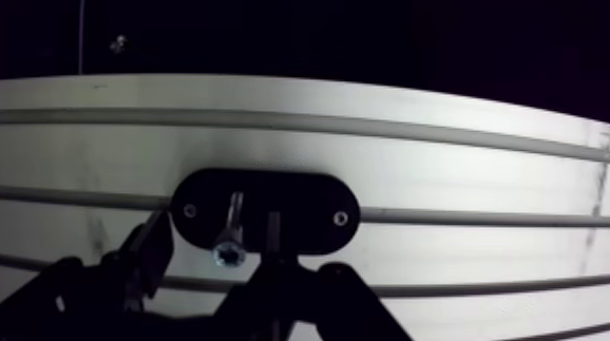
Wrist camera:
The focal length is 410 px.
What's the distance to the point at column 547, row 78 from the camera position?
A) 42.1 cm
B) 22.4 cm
B
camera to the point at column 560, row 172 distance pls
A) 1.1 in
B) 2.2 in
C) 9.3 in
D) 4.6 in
C
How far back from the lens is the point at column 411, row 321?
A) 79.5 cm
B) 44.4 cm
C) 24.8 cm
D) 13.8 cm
C
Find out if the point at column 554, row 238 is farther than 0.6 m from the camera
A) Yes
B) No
B
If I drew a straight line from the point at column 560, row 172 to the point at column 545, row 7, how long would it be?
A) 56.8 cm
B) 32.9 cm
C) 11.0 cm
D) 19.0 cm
C
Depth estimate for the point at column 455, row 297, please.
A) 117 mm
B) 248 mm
B
